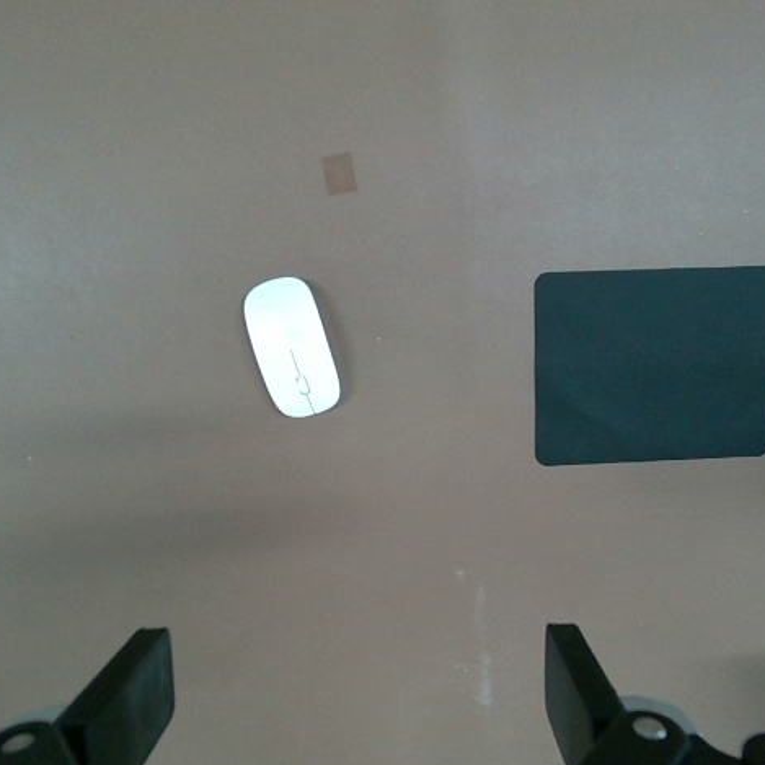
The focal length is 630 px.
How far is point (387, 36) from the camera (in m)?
0.477
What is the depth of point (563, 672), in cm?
13.1
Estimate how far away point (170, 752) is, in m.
0.582
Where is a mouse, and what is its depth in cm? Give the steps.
Location: (283, 317)
Edge pixels: (270, 281), (312, 415)
Apparent size = √((312 − 270)² + (415 − 281)²) = 140 px
True size ≈ 11.3 cm
Distance = focal length × true size ÷ apparent size = 630 × 11.3 ÷ 140 = 50.9 cm
